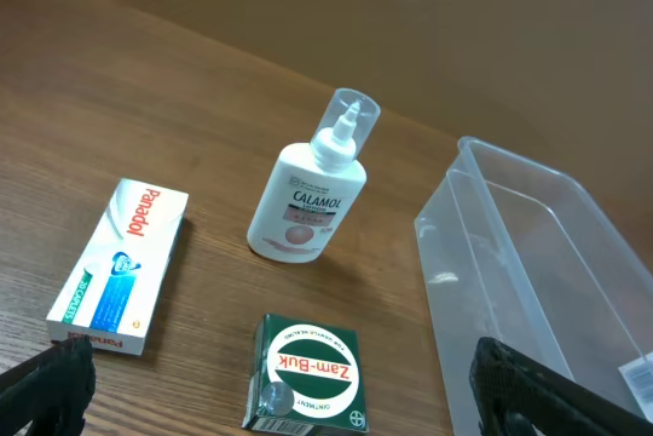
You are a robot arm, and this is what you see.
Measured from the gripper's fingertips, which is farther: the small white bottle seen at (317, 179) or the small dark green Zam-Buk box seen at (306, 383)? small white bottle
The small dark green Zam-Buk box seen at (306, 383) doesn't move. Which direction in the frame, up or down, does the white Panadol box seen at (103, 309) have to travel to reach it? down
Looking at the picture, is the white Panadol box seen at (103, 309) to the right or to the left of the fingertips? left
